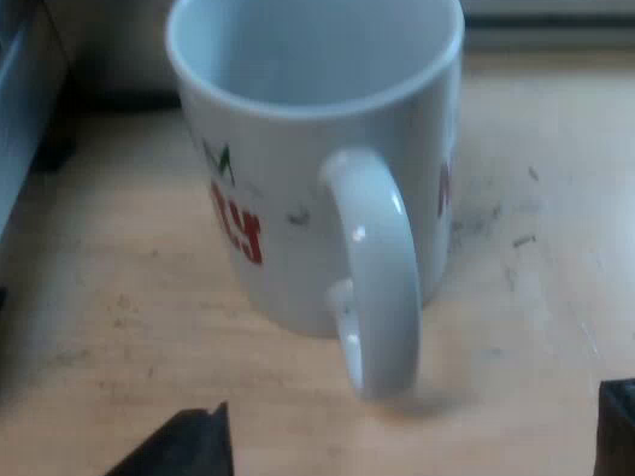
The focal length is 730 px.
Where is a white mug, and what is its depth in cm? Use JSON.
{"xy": [306, 152], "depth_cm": 18.9}
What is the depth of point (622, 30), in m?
0.350
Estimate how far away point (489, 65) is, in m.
0.350
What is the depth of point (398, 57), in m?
0.245
